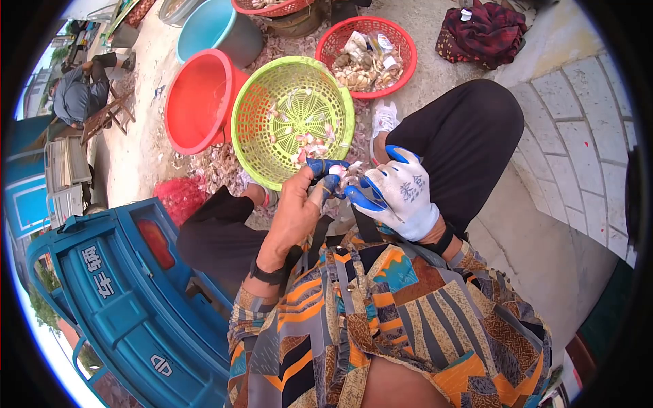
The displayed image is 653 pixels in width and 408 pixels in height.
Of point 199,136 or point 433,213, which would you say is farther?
point 199,136

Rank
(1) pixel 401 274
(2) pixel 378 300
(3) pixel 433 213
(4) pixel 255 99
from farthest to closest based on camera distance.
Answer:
(4) pixel 255 99 > (3) pixel 433 213 > (1) pixel 401 274 > (2) pixel 378 300

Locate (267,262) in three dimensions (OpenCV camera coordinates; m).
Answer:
(-0.091, 0.098, 0.313)

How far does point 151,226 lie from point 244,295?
0.571 m

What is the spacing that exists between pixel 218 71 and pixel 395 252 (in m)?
1.020

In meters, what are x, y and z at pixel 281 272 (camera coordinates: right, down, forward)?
(-0.076, 0.125, 0.346)

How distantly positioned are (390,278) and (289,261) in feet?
0.627

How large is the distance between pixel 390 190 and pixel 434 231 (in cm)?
10.2

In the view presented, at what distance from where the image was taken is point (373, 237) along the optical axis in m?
0.372

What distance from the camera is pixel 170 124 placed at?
638mm

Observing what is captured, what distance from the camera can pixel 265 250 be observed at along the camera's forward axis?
31.3cm

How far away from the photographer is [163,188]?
36.85 inches

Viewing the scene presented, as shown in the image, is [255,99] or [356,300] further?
[255,99]

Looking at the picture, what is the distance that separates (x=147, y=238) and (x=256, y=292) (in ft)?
1.866

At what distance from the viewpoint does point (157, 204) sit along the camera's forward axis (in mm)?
610

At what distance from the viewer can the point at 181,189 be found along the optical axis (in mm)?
922

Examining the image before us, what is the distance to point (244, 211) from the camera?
702 millimetres

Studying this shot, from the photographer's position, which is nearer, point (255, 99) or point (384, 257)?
point (384, 257)

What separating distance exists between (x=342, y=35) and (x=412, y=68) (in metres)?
0.320

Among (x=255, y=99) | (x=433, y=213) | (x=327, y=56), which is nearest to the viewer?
(x=433, y=213)

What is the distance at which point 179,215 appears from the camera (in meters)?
0.912

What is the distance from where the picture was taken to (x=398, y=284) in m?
0.240

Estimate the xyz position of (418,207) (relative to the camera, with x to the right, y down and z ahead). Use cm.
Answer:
(13.3, 0.9, 27.6)
